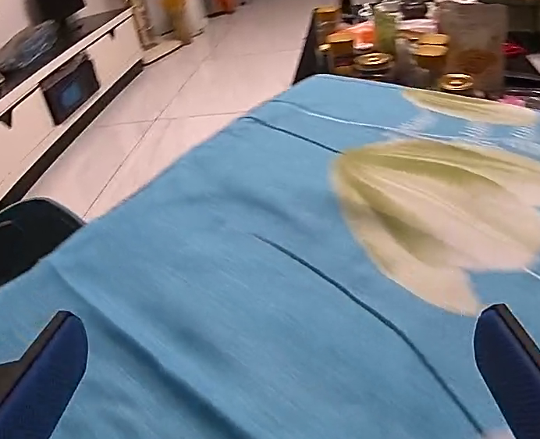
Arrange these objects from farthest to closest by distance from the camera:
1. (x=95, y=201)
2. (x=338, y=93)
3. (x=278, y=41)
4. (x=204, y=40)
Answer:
(x=204, y=40) → (x=278, y=41) → (x=95, y=201) → (x=338, y=93)

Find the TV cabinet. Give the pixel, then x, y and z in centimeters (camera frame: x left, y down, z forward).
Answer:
(26, 119), at (103.3, -40.8, 180.9)

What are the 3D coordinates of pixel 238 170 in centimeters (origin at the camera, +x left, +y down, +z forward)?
(2.2, -3.4, 33.5)

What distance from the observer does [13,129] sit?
173.9 centimetres

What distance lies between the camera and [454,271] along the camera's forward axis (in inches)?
9.04

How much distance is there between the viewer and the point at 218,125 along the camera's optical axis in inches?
79.52

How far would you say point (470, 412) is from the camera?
6.67 inches

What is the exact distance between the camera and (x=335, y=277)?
0.242 m

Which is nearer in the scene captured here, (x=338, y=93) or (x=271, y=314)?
(x=271, y=314)

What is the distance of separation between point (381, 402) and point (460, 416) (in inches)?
1.31

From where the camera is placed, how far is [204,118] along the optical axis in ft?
6.897

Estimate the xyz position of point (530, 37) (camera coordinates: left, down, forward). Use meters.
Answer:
(-1.296, -0.883, 2.007)

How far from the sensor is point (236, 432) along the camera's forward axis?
0.597 ft

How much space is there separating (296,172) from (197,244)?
87mm

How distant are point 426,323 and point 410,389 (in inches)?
1.44

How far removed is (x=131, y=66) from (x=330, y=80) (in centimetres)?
251.3

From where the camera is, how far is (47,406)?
88mm

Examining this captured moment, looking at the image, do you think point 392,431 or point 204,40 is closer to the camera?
point 392,431
